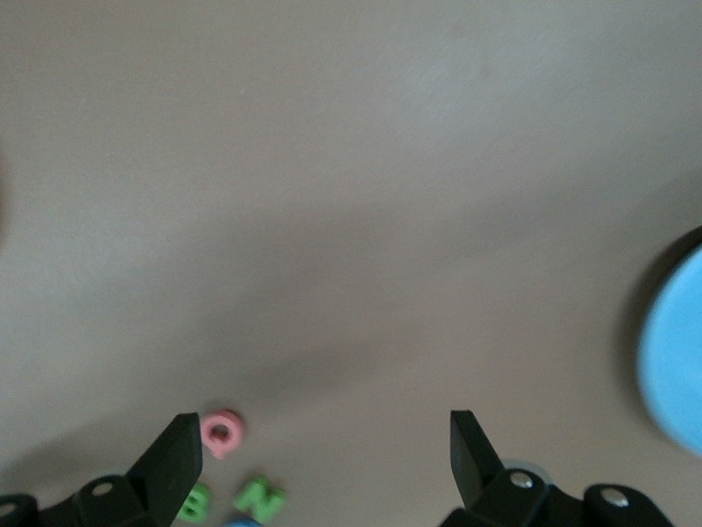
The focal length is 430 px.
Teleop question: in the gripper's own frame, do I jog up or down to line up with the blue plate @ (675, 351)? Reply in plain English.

It's down.

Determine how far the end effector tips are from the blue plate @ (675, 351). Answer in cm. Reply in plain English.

The gap is 28.8 centimeters.

